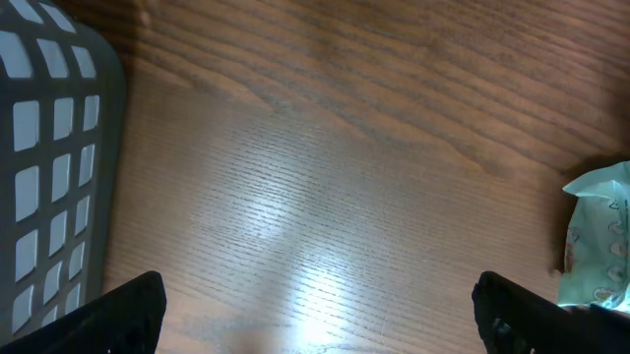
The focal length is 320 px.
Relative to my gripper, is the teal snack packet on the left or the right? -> right
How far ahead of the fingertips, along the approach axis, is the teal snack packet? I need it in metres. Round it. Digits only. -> 0.10
